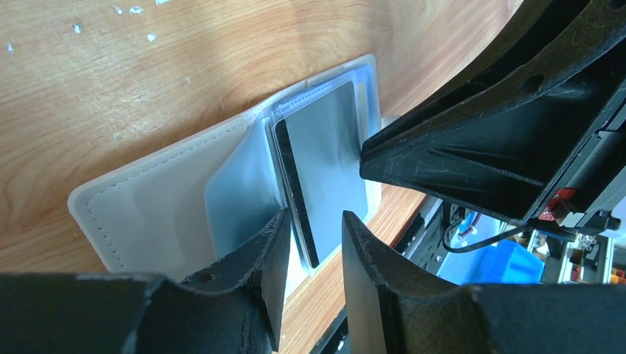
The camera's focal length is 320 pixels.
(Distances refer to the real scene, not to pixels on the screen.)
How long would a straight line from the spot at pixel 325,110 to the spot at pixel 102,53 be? 9.4 cm
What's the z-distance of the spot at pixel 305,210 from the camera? 15.8 cm
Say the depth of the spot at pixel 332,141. 16.4 cm
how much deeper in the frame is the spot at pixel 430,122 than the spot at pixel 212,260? 2.0 cm
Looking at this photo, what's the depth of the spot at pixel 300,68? 14.3 cm
